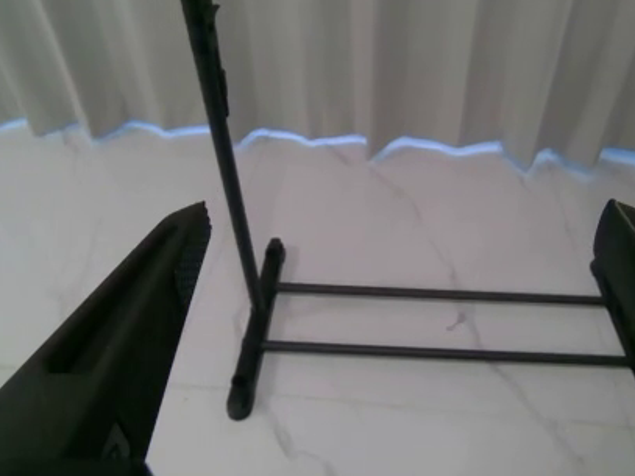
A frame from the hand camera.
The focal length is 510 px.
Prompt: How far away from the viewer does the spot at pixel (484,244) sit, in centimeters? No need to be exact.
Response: About 113 centimeters

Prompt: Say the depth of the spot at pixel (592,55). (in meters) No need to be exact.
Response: About 1.15 meters

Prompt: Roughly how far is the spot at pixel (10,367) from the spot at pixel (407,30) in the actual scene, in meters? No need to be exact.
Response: About 1.10 meters

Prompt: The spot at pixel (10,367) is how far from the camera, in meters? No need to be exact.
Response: About 0.94 meters

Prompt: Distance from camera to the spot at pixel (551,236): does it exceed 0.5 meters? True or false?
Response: True

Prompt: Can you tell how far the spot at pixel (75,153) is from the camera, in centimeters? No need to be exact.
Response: About 145 centimeters

